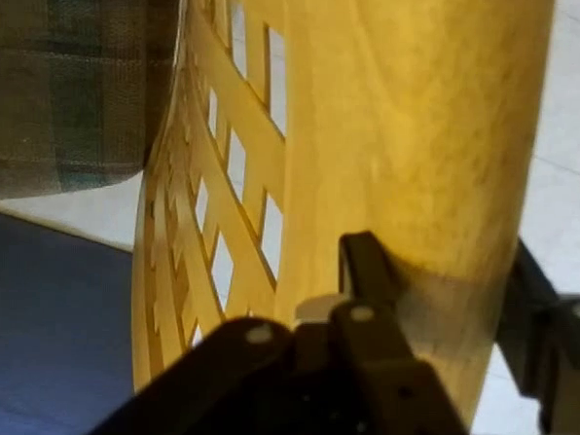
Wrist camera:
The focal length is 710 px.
Prompt: Compute the depth of point (471, 147) in camera coordinates. [centimetres] Number only.
Response: 14.2

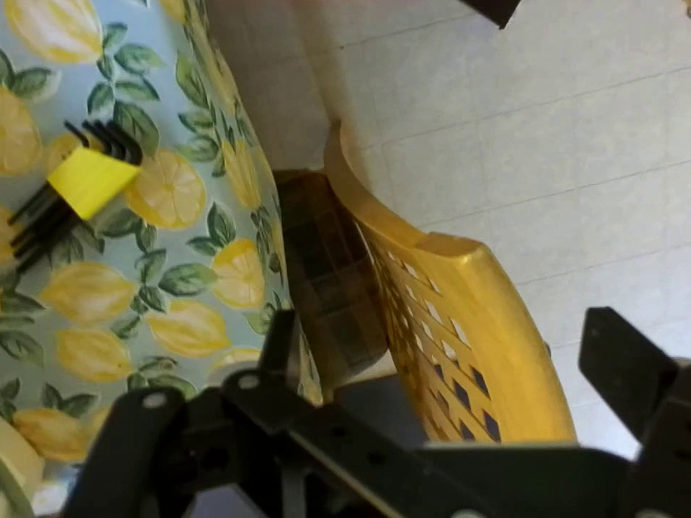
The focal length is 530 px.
Prompt: Compute the depth of point (142, 185) in camera coordinates. [centimetres] Number only.
Response: 50.8

